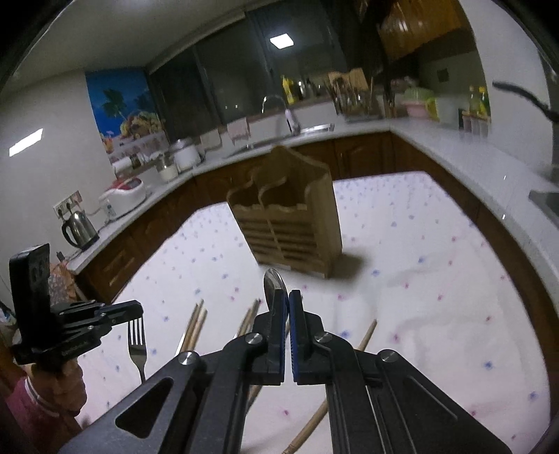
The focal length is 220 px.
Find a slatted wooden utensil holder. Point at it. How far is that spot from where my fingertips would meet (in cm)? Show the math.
Where the fingertips would meet: pixel (285, 299), depth ≈ 12.9 cm
Slatted wooden utensil holder: pixel (284, 212), depth ≈ 26.8 cm
Ahead = object depth − fingertip depth = 26.8 − 12.9 = 13.9 cm
Right of the fingertips ≈ -0.1 cm
Down from the fingertips ≈ -7.1 cm
Total distance = √(ahead² + right² + down²) = √(13.9² + (-0.1)² + (-7.1)²) = 15.6 cm
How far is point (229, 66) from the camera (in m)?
1.54
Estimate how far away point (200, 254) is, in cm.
47.6
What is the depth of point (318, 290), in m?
0.29
